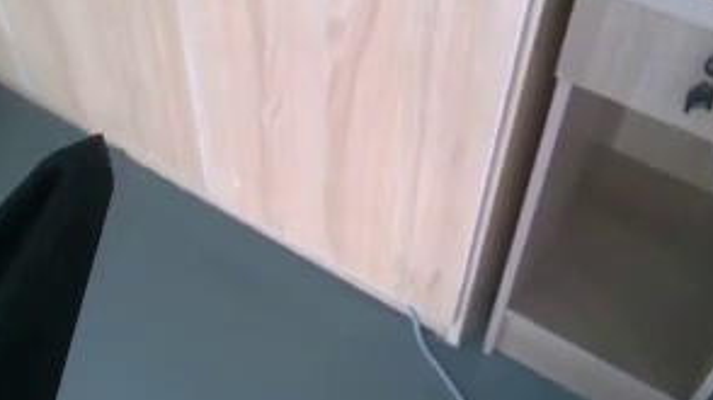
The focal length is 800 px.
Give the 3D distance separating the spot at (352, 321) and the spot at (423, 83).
47.6 cm
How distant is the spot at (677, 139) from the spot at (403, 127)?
52.4 cm
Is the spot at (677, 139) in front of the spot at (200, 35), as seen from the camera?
no
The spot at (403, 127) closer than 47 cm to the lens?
no
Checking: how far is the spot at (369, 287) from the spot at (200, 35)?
43.8 cm
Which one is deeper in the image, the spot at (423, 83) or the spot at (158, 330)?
the spot at (158, 330)
